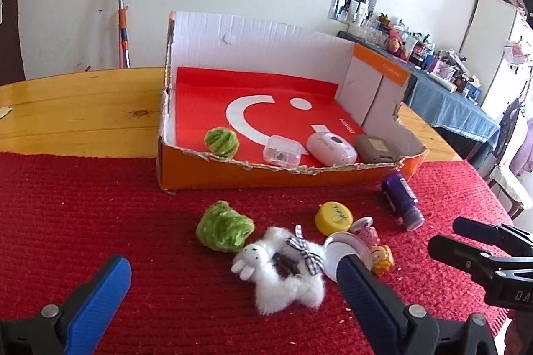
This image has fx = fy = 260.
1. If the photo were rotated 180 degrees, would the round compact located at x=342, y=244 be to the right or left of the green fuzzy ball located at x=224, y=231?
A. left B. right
A
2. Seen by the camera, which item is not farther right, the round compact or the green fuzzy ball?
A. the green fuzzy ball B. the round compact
A
